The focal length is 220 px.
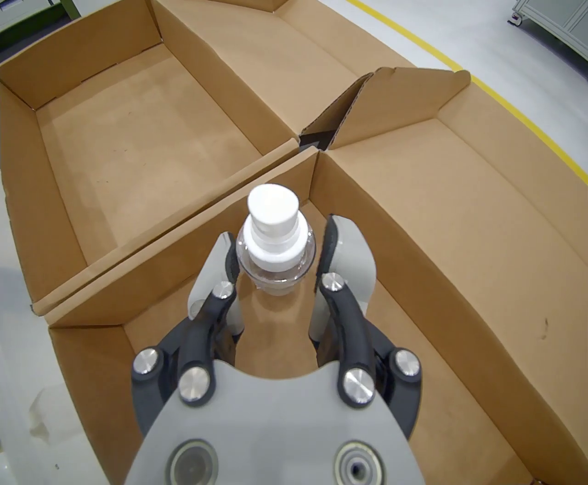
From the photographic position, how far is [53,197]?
0.210 meters

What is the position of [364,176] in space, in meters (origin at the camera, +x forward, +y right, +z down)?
(0.156, 0.056, -0.041)

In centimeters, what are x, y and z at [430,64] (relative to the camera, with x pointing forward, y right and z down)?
(123.1, 87.8, -102.4)

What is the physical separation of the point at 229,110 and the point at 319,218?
160 millimetres

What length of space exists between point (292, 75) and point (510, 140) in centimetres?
25.9

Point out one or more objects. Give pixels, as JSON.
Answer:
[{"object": "white stepped cap", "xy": [275, 230]}]

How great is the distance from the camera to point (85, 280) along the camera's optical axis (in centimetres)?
13.5

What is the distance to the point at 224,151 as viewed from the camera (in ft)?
0.789

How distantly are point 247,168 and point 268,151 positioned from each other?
0.073 meters

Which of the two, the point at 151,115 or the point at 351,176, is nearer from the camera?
the point at 351,176

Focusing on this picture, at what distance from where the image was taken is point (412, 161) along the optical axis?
18.5 centimetres

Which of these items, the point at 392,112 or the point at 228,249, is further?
the point at 392,112

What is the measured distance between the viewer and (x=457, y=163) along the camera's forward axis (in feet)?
0.700

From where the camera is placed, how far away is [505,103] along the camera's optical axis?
115.8 cm

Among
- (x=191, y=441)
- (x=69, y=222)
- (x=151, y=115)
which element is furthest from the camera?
(x=151, y=115)

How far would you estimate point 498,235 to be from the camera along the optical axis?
0.168 m

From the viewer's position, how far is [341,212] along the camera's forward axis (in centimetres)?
18.9

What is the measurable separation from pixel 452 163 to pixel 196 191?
0.261 m
